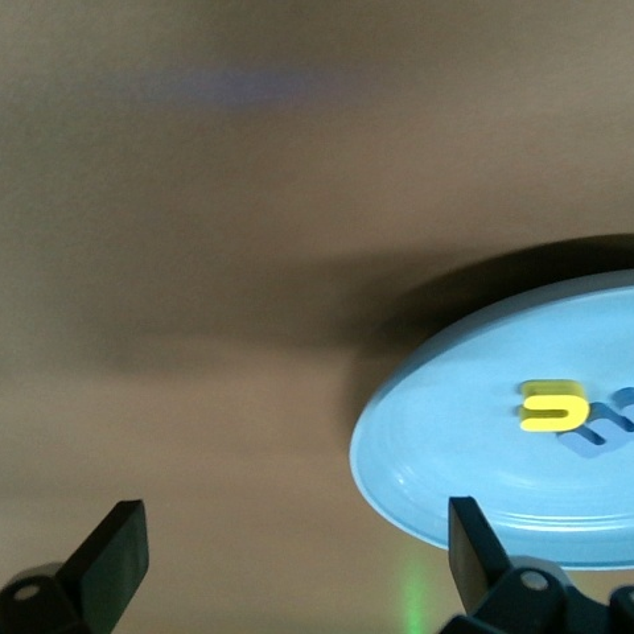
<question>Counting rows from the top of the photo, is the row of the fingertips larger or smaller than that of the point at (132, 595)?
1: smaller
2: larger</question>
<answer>1</answer>
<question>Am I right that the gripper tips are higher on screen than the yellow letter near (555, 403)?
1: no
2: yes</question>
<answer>1</answer>
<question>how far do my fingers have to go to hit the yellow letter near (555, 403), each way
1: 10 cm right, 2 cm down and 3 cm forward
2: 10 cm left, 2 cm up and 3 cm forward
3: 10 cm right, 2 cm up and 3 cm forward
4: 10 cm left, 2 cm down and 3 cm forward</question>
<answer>3</answer>
